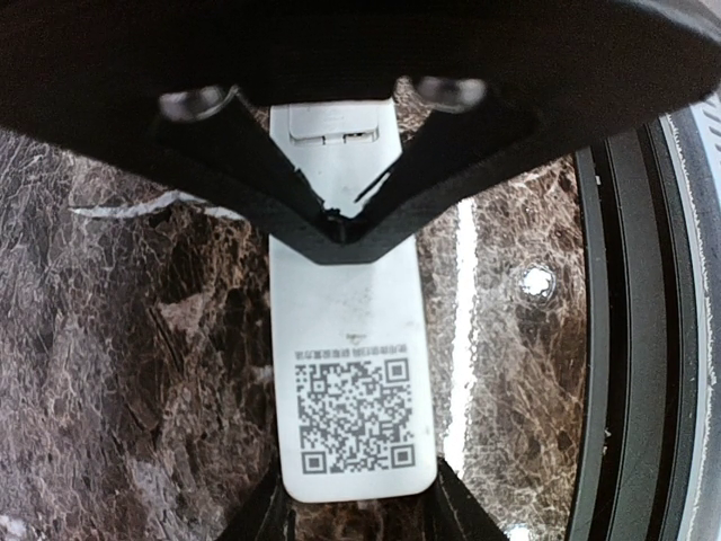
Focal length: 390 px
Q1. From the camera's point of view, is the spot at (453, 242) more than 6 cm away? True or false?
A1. true

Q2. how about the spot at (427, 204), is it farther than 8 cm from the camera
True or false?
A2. false

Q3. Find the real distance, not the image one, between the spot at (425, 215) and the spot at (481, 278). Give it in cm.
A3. 5.7 cm

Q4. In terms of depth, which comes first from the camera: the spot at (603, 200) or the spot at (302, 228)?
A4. the spot at (302, 228)

